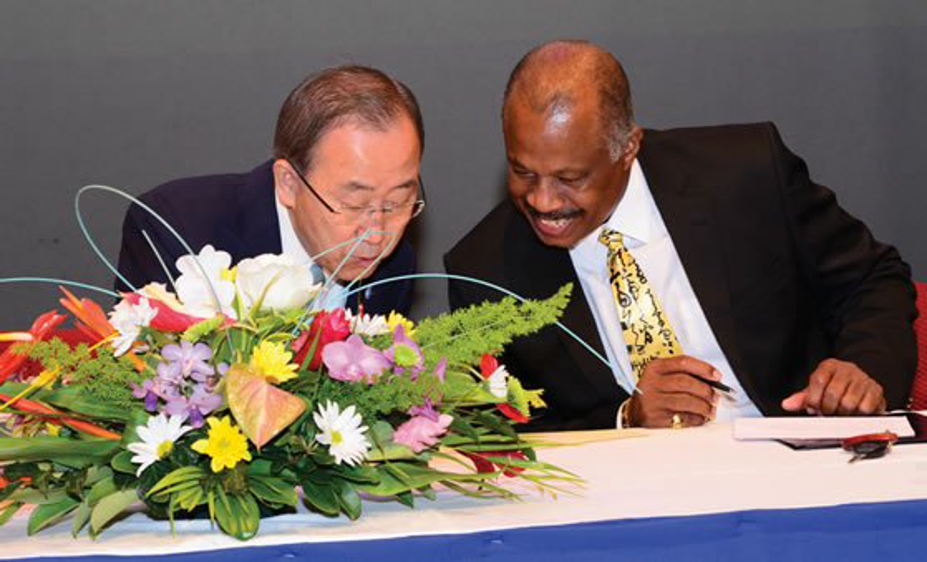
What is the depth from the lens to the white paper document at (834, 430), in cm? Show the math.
Opposite edges: (732, 430), (913, 427)
Actual size across the view ≈ 17.9 cm
Size in pixels = √((913 - 732)² + (430 - 427)²) = 181 px
Focal length ≈ 2020 px
Distance from the camera = focal length · actual size / size in pixels = 2020 · 17.9 / 181 = 199.8 cm
